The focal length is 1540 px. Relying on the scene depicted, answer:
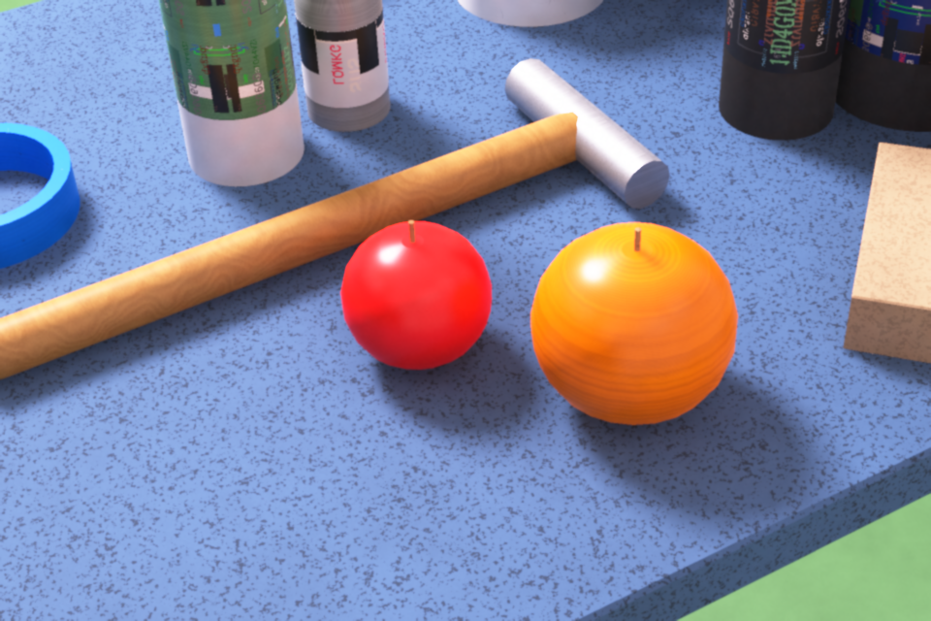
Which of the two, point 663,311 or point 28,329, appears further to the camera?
point 28,329

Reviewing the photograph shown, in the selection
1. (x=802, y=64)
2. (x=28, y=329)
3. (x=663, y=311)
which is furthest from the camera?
(x=802, y=64)

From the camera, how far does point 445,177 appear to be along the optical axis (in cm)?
74.1

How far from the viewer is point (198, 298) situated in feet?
2.292

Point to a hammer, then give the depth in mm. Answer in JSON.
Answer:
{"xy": [345, 220], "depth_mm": 721}

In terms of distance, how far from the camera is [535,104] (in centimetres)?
79.3

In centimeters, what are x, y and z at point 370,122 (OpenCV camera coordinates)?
(-5.0, -9.9, 81.5)

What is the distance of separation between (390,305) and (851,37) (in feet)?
1.003

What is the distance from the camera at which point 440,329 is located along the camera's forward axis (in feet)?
2.092

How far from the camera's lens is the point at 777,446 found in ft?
2.069

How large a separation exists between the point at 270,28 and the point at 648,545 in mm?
311

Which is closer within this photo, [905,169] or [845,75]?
[905,169]

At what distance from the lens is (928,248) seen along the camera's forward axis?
675mm

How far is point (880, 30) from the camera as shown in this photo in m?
0.769

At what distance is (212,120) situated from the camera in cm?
75.5

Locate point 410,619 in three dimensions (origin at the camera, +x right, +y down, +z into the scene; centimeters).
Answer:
(-2.0, 11.4, 57.1)

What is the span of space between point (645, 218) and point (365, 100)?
0.164 meters

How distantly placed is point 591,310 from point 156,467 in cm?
19.0
